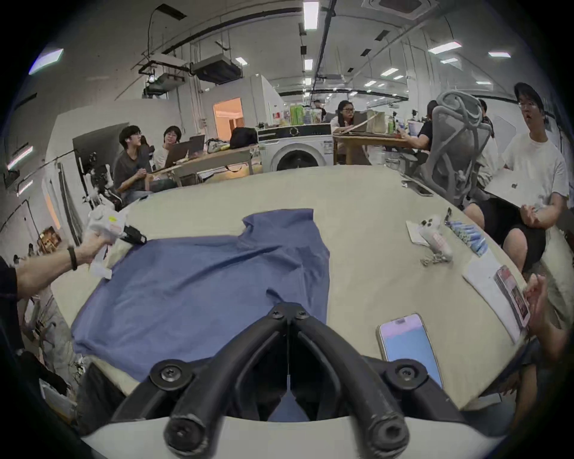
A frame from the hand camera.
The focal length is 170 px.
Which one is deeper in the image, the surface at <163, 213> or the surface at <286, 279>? the surface at <163, 213>
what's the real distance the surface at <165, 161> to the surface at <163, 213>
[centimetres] 137.0 cm
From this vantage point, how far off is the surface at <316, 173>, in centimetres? 89.4 cm
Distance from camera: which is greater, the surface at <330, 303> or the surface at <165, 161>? the surface at <165, 161>
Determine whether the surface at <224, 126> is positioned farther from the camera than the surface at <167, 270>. yes
